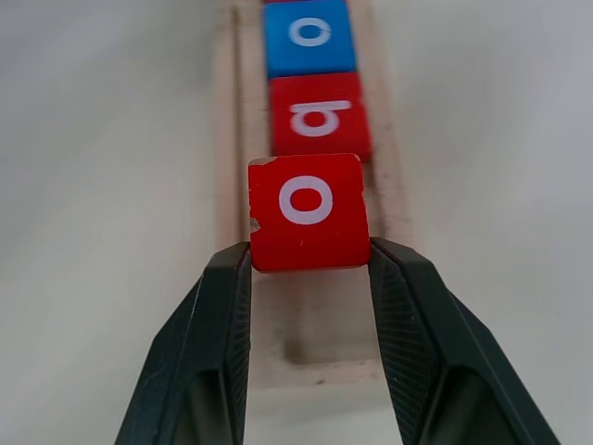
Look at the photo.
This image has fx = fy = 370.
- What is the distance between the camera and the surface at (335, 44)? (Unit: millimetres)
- 126 mm
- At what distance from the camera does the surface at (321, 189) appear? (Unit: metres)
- 0.097 m
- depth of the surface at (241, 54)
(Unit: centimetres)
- 13.9 cm
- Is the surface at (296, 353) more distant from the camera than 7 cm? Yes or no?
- Yes
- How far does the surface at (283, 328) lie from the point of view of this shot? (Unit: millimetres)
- 106 mm
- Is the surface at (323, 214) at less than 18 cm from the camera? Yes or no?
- Yes
